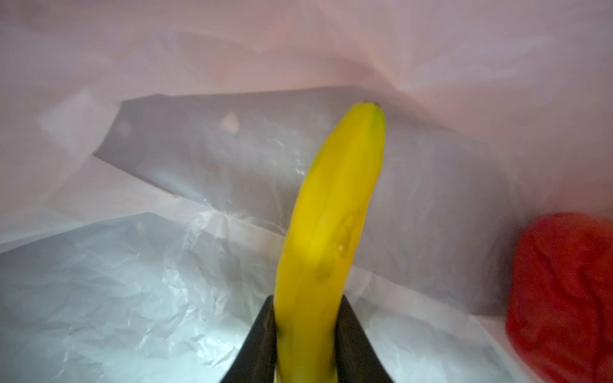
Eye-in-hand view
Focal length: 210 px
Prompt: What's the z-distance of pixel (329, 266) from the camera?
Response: 7.2 centimetres

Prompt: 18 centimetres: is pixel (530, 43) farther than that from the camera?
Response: no

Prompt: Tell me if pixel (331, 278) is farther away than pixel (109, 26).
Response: no

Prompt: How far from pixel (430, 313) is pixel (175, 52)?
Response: 17.7 centimetres

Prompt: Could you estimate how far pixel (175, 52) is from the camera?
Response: 9.8 centimetres

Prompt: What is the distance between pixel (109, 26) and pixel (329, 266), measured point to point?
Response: 13.5 centimetres

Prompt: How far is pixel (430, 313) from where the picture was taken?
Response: 11.6 centimetres

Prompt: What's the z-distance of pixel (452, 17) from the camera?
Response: 10.4 centimetres

